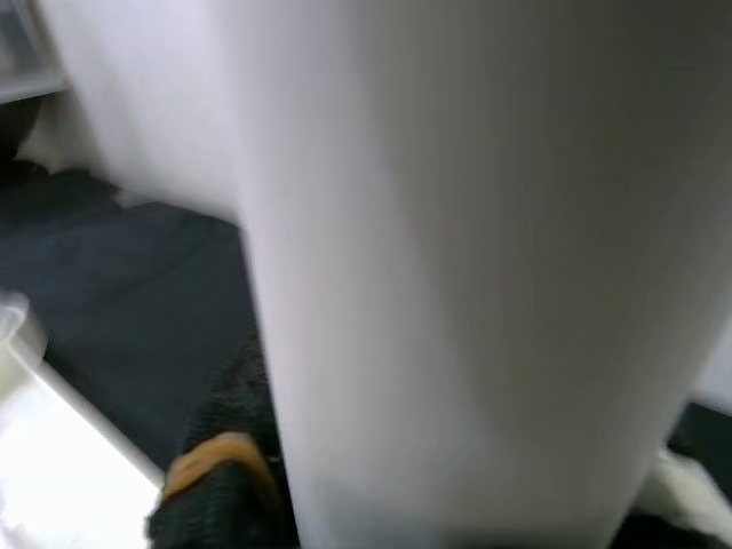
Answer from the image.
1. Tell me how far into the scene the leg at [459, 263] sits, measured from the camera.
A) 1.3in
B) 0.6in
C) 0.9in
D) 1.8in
D
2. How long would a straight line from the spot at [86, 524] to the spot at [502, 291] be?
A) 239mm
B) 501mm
A
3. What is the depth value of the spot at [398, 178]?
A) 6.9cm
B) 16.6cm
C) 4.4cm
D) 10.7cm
C
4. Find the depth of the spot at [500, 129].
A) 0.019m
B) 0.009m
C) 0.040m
C
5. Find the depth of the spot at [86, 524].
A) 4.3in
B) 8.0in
B
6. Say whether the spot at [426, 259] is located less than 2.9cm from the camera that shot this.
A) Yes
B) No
B
